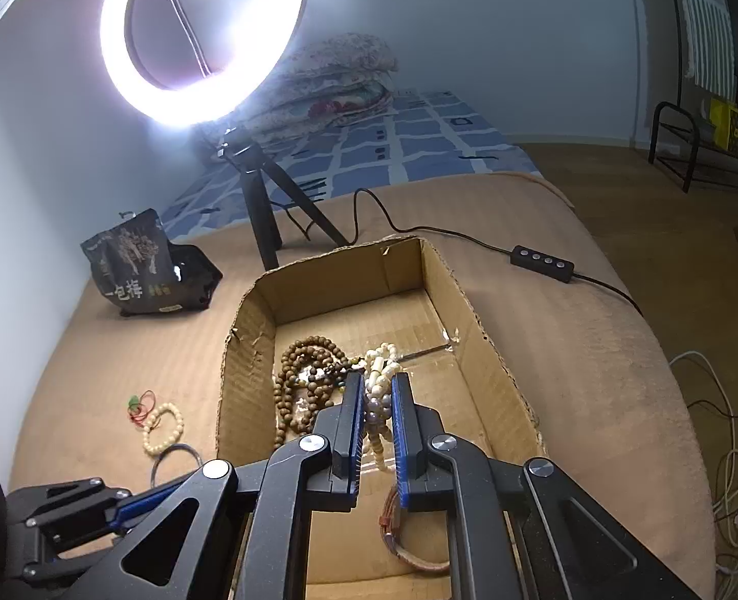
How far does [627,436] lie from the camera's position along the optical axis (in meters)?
0.156

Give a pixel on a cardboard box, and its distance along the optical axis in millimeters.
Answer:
(486, 359), 184 millimeters

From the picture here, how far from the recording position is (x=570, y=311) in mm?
245

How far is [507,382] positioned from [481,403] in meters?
0.046

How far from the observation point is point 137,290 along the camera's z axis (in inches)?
14.53

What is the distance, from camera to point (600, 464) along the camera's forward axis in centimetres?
15.1

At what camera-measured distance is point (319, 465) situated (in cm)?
7.2

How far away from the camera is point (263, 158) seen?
28.9cm

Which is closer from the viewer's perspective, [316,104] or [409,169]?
[409,169]

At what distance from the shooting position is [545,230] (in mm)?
337

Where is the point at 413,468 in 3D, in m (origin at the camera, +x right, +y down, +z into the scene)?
(0.011, 0.043, 0.071)

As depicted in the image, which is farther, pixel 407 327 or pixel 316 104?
pixel 316 104

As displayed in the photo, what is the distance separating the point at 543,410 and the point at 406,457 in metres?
0.172

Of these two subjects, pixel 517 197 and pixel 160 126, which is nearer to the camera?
pixel 517 197

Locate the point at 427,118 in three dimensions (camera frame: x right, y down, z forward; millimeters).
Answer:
(175, -558, 840)

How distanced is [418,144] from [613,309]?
0.571 meters

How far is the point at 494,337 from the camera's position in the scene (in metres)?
0.250

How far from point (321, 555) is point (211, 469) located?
0.494 ft

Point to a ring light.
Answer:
[205, 42]
